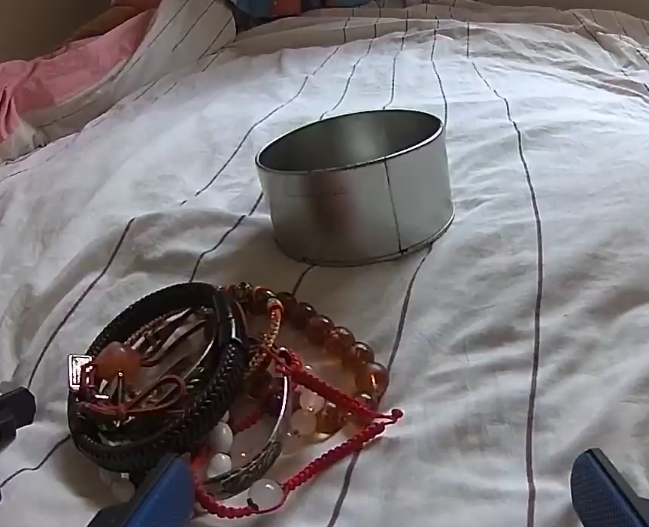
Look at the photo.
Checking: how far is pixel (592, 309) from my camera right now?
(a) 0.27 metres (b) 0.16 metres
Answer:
b
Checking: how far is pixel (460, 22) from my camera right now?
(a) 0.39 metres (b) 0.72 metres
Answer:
b
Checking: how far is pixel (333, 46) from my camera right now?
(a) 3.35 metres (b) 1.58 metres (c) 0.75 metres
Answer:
c
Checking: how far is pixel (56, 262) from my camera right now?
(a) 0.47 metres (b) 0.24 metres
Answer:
b
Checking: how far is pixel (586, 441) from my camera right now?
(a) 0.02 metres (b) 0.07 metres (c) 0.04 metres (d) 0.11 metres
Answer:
d
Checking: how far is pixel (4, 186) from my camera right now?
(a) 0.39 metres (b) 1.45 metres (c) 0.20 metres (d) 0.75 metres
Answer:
a
